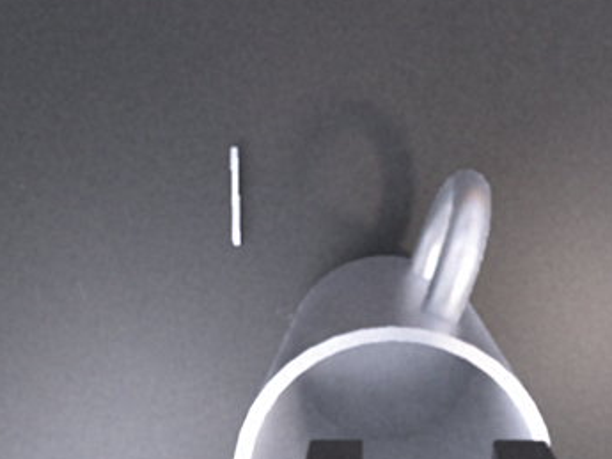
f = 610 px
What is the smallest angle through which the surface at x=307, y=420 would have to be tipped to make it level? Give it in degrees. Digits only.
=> 90
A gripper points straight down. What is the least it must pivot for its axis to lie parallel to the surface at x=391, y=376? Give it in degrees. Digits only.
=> 90
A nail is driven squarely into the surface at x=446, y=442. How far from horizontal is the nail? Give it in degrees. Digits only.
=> 0
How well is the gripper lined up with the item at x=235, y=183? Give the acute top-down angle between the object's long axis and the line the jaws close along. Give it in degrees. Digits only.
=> 90
